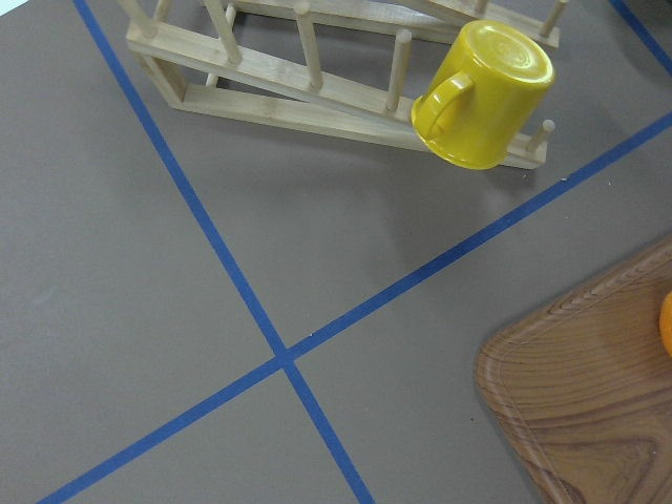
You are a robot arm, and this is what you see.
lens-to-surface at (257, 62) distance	0.338 metres
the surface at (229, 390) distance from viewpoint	0.371 metres
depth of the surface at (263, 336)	0.378 metres
